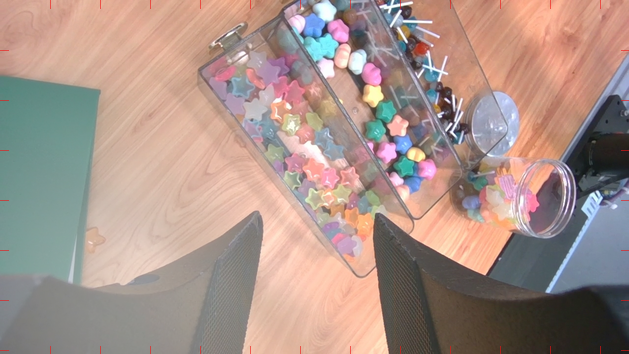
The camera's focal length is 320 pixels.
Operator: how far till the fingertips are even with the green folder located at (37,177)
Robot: About 6.2 centimeters, forward only.
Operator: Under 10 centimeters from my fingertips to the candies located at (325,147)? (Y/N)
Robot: N
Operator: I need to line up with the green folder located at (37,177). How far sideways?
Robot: Close to 19.9 centimeters left.
